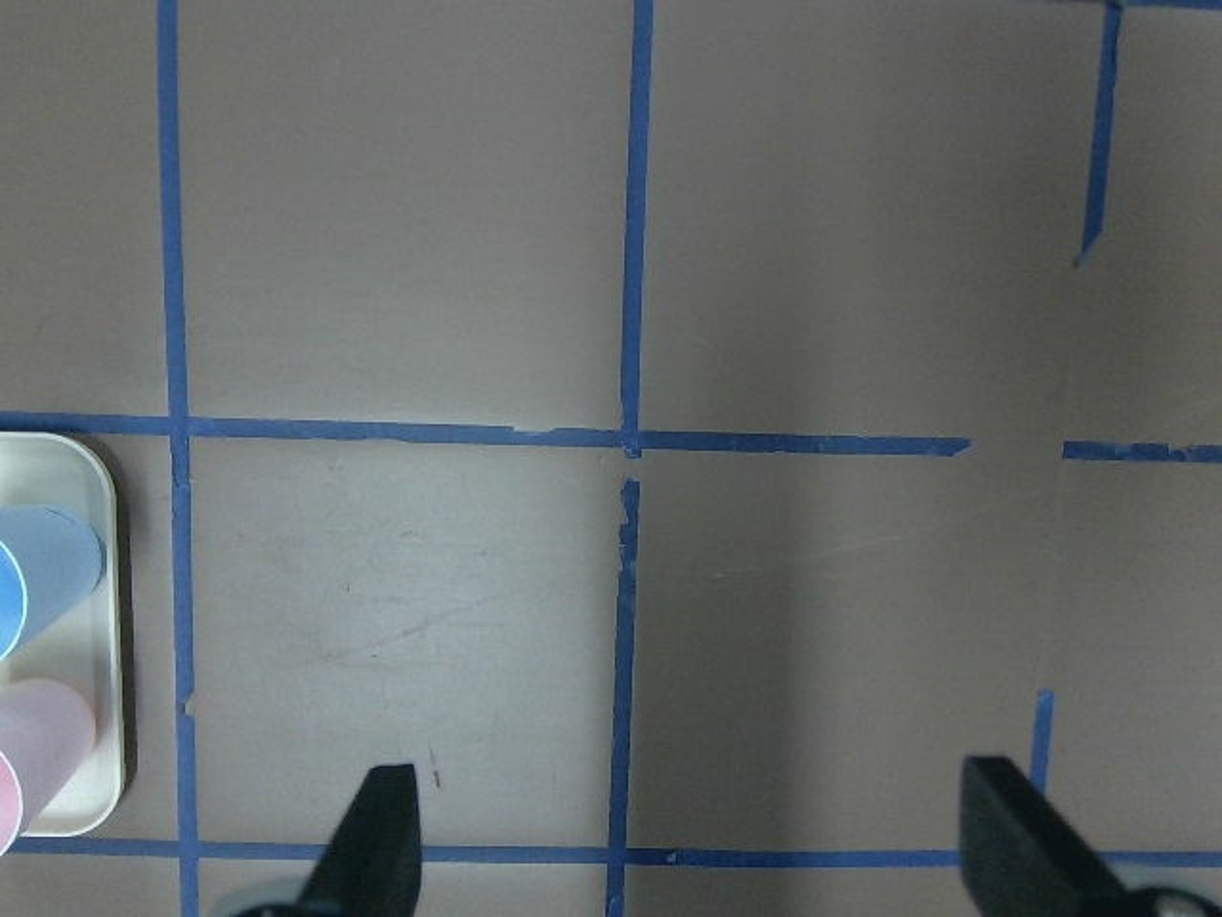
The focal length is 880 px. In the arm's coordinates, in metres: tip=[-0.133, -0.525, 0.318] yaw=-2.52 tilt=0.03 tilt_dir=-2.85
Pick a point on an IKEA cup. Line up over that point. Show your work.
IKEA cup: pixel (48, 545)
Going straight down, the gripper lands at: (623, 500)
Offset right in the picture ~ -0.274 m
Offset up in the picture ~ -0.010 m
Picture right, in the arm's axes = (cos(yaw), sin(yaw)) = (cos(-2.52), sin(-2.52)) = (-0.813, -0.582)
Picture up, in the arm's axes = (-sin(yaw), cos(yaw)) = (0.582, -0.813)
Move = offset right * picture right + offset up * picture up = -0.274 * (-0.813, -0.582) + (-0.010) * (0.582, -0.813) = (0.217, 0.168) m
New position = tip + move = (-0.133, -0.525) + (0.217, 0.168) = (0.084, -0.357) m
Length of the move = sqrt(0.217**2 + 0.168**2) = 0.274 m
Already lined up (within 0.02 m)? 0.274 >= 0.02, so no
